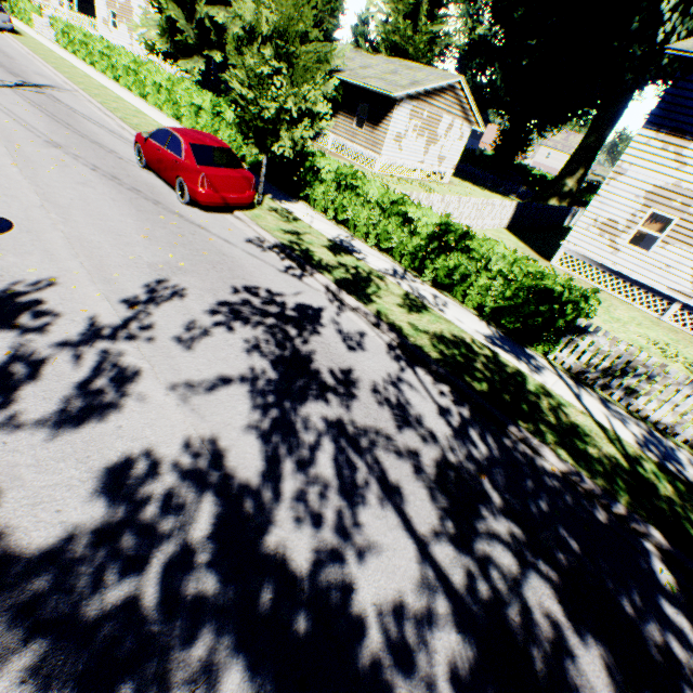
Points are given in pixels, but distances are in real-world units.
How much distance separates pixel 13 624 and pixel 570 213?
37.0 meters

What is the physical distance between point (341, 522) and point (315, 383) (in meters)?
2.23

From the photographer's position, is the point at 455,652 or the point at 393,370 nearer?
the point at 455,652

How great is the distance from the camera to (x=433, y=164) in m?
27.7

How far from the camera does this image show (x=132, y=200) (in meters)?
9.12

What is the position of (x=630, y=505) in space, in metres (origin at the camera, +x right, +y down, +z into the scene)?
(4.38, 2.45, 5.34)

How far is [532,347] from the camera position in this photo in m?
9.06

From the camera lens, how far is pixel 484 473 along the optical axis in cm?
514

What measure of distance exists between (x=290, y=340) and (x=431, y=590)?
4.26 meters

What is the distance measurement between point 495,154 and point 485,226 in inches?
1058

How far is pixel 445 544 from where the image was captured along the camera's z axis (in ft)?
13.4

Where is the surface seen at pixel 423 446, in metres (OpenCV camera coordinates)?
(1.17, 1.51, 5.22)

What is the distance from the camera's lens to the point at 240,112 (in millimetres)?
9523

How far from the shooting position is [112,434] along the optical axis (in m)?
3.97

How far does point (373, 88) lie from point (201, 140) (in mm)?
16025

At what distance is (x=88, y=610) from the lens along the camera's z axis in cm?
277

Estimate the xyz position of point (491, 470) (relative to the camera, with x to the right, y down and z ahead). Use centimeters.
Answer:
(219, 187, 524)

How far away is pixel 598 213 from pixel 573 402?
12.4 meters

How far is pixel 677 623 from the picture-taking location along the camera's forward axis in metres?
4.16

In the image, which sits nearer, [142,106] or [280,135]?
[280,135]

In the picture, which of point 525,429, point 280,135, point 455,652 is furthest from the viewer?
point 280,135

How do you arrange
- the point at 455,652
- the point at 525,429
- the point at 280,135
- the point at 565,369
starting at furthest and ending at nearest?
1. the point at 280,135
2. the point at 565,369
3. the point at 525,429
4. the point at 455,652

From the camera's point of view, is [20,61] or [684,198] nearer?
[684,198]
